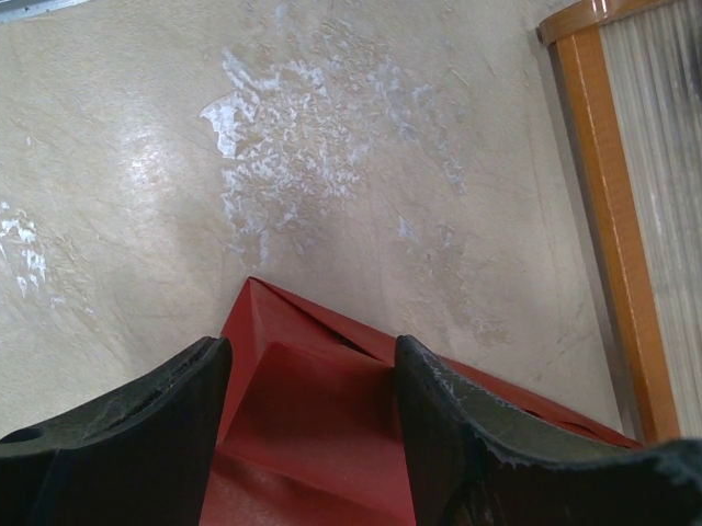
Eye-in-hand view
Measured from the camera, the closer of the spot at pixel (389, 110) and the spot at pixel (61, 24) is the spot at pixel (61, 24).
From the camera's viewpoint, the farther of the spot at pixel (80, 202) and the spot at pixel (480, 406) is the spot at pixel (80, 202).
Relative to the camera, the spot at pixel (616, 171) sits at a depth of twenty-four centimetres.
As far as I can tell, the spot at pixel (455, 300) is twenty-four centimetres from the camera.
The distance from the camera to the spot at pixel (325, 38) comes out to twenty-one centimetres.
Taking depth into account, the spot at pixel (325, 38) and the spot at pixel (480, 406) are seventeen centimetres apart.
